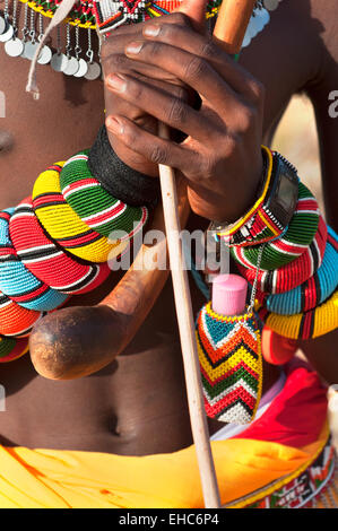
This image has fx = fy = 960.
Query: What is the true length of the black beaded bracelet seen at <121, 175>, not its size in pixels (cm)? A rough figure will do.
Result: around 7 cm
